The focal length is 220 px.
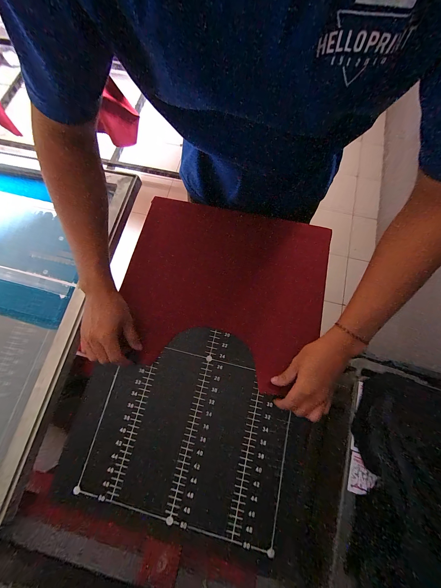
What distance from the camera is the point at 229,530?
0.344 metres

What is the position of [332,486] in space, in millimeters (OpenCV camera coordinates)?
(203, 349, 404)

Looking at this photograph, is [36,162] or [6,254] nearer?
[6,254]

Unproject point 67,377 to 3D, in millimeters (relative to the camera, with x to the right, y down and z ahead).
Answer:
(-275, 150, 399)

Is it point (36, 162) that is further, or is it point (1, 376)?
point (36, 162)

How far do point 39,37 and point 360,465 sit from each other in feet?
2.392

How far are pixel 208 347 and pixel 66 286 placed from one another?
32.0 cm

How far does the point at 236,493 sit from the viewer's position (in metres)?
0.357

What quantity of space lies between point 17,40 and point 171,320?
393mm

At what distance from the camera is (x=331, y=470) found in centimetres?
41.6

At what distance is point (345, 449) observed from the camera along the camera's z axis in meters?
0.411

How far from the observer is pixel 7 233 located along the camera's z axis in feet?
1.671

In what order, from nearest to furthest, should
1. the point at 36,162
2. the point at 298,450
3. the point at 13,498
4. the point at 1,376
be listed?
the point at 13,498 < the point at 1,376 < the point at 298,450 < the point at 36,162

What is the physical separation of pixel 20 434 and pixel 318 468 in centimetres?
53.8

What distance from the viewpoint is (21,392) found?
411mm

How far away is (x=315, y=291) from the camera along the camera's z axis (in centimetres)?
43.4

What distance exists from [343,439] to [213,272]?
1.335 feet

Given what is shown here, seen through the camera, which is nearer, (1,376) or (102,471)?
(102,471)

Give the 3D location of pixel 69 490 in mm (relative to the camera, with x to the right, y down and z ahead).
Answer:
(-255, 332, 377)

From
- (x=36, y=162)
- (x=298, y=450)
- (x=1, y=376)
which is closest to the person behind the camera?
(x=1, y=376)

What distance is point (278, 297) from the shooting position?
43.9 centimetres

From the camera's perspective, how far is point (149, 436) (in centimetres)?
38.2

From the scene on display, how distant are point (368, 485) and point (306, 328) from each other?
0.935ft
